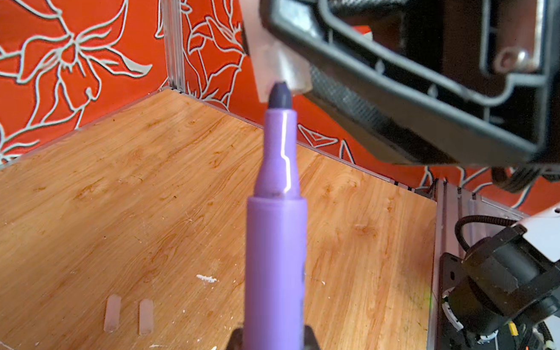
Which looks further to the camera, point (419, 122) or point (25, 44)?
point (25, 44)

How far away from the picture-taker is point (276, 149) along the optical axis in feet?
0.213

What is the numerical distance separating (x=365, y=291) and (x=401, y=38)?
0.386m

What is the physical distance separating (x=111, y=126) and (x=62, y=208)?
0.746 feet

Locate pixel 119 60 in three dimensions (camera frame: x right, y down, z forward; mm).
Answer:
(-375, -249, 651)

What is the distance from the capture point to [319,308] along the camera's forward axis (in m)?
0.390

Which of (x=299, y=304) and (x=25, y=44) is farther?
(x=25, y=44)

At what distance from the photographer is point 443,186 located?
2.121 ft

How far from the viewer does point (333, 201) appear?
1.809 ft

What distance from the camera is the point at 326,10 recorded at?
0.233 feet

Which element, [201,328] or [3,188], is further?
[3,188]

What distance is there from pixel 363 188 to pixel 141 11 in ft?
2.067

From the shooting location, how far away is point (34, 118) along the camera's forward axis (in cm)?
52.7

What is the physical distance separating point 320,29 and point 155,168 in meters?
0.527

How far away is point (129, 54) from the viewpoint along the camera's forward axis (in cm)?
67.2

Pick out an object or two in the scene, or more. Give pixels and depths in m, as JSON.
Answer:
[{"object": "pen cap", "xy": [253, 13], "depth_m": 0.076}]

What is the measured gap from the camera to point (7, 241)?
0.381 meters

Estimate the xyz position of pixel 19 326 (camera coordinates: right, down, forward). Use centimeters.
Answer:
(-30.0, 16.3, 31.0)
